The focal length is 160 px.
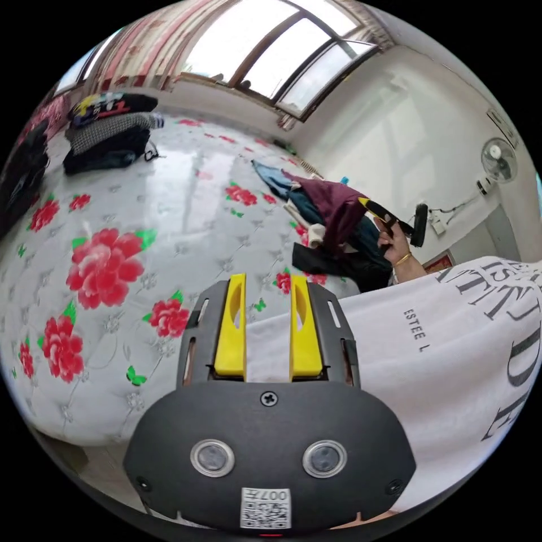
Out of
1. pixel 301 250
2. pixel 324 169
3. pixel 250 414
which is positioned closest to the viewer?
pixel 250 414

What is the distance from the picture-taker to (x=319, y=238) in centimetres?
64.9

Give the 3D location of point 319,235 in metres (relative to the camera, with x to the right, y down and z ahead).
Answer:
(0.198, -0.173, 0.660)

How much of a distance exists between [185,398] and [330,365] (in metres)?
0.06

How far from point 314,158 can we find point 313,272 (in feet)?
6.13

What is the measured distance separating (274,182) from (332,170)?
1.25 meters

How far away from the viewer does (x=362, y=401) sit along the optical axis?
0.140 ft

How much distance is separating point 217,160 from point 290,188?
1.373 ft

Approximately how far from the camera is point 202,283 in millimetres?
369

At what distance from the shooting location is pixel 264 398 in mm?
47

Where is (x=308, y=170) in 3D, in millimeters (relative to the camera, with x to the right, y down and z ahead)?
(410, -1226, 1603)

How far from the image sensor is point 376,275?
0.62 m

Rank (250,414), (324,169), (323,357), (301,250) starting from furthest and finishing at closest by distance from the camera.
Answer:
(324,169), (301,250), (323,357), (250,414)

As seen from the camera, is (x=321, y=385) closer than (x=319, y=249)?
Yes

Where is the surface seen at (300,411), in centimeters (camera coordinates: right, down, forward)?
(0.9, 4.6, 4.2)

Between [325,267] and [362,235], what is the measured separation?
0.24 metres

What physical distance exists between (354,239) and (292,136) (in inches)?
81.17

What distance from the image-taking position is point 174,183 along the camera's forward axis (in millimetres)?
422

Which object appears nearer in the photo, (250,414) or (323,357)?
(250,414)

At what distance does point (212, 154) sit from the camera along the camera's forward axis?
668 millimetres

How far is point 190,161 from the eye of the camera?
538mm

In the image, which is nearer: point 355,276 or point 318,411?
point 318,411

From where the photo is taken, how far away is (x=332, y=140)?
1.45 m
